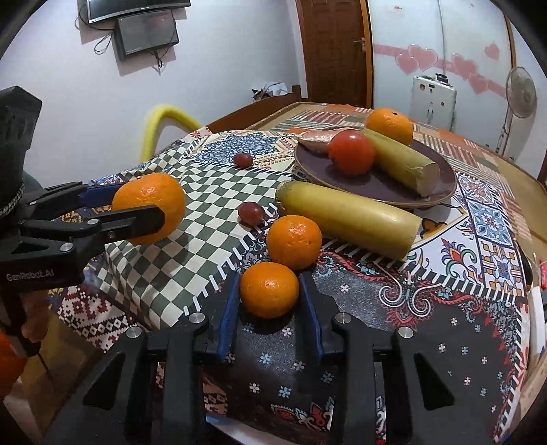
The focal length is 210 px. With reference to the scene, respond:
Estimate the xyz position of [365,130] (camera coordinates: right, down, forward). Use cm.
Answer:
(11.3, -11.2, 20.8)

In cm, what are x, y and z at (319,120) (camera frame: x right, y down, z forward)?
(25.4, -51.4, 90.7)

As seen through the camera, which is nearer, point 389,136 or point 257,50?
point 389,136

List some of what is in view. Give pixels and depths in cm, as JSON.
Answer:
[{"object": "pale pink peeled fruit segment", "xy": [318, 138], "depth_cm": 22.9}, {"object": "dark brown round plate", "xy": [444, 174], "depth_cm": 17.0}, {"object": "small orange mandarin", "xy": [269, 289], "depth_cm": 10.4}, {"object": "red tomato", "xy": [351, 153], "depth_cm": 17.9}, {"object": "dark red date-like fruit", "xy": [251, 211], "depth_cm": 17.4}]

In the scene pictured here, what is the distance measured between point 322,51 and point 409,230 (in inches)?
111.60

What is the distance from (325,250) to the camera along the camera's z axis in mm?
151

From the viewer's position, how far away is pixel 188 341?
0.063 m

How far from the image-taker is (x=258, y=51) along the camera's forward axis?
1.542 meters

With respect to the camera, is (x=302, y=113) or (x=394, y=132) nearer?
(x=394, y=132)

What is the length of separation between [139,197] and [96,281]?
0.626 ft

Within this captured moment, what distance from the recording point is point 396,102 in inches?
56.61

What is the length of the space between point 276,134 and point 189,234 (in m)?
0.248

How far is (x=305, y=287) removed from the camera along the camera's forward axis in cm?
10.0

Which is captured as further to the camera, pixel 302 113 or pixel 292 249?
pixel 302 113

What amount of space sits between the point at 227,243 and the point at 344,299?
100 mm

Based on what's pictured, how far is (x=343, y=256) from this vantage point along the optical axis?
0.476ft

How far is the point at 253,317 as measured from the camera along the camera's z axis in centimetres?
12.1

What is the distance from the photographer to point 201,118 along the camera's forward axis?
4.450 feet
